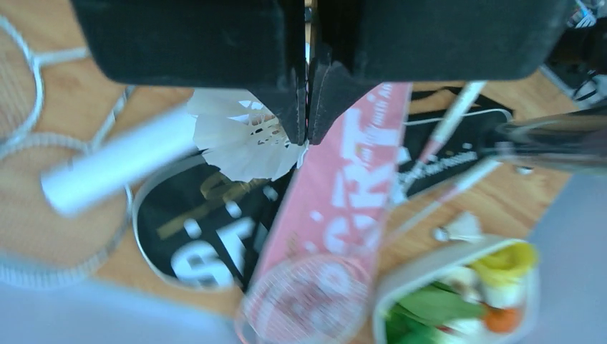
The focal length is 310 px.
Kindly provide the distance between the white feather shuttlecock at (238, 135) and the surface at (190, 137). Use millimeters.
Approx. 294mm
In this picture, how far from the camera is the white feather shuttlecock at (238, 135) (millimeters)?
Approx. 152mm
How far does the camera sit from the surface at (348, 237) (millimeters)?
Approx. 567mm
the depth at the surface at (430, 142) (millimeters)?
Approx. 547mm
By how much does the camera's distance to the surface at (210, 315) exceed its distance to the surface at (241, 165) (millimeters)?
Approx. 432mm
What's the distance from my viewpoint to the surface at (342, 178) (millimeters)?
Approx. 525mm
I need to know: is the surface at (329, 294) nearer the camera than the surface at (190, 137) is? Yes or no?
No
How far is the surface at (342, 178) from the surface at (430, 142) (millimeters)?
Approx. 174mm
